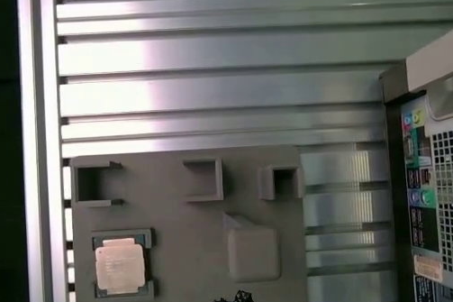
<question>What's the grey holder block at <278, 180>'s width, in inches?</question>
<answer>Roughly 1.6 inches</answer>
